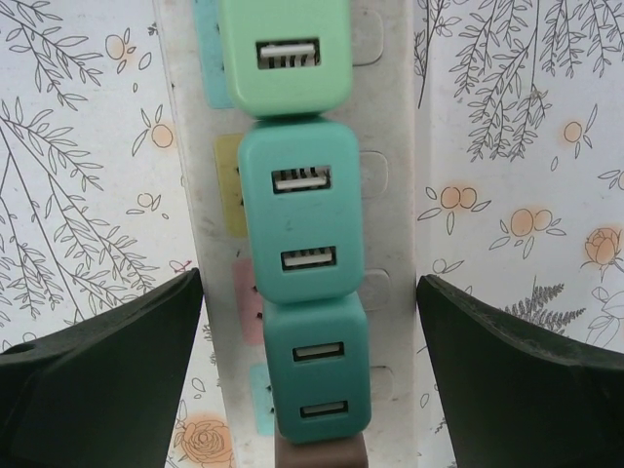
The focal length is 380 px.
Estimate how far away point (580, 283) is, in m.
0.184
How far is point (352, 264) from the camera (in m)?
0.087
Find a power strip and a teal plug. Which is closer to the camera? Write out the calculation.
Power strip: pixel (377, 111), depth ≈ 12.3 cm
Teal plug: pixel (315, 340), depth ≈ 9.2 cm
Depths: 9.2 < 12.3
Closer to the camera: teal plug
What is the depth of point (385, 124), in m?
0.124
